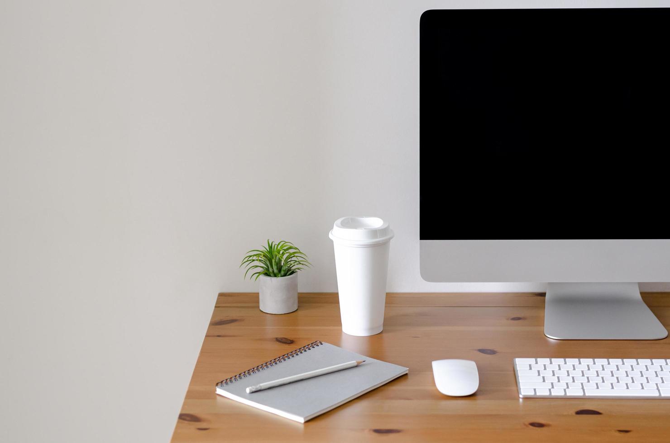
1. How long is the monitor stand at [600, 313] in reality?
0.6 ft
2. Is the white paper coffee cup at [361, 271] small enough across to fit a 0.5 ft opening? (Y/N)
Y
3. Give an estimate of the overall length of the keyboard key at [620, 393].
0.3 ft
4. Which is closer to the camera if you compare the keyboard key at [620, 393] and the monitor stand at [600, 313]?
The keyboard key
